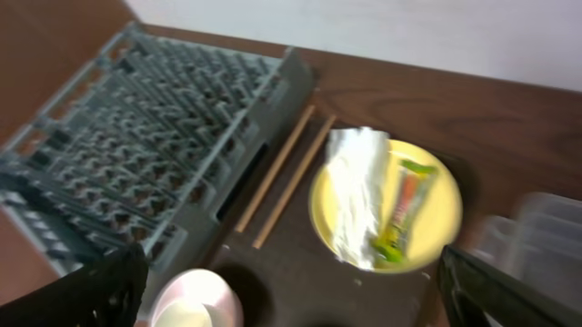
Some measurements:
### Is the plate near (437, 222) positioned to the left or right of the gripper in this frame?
Right.

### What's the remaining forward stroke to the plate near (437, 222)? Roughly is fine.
Around 22 centimetres.

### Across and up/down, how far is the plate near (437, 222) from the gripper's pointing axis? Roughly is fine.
Right: 18 centimetres, down: 14 centimetres.

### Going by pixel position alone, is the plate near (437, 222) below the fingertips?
No.

